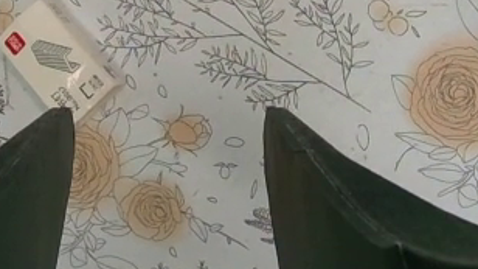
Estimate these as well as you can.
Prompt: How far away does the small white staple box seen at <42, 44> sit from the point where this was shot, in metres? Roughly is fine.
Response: Close to 0.27 m.

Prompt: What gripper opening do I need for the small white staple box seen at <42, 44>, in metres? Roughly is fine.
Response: roughly 0.03 m

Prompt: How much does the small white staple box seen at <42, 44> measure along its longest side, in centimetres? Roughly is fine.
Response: close to 5 cm

